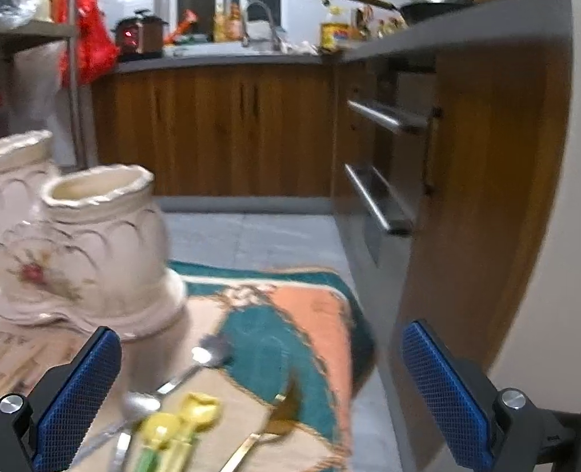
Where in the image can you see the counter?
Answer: x=463, y=23
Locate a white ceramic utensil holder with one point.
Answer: x=74, y=234
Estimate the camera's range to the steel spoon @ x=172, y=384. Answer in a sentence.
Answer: That's 208 millimeters.
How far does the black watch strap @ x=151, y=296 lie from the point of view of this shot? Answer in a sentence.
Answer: The camera can't see the black watch strap from here.
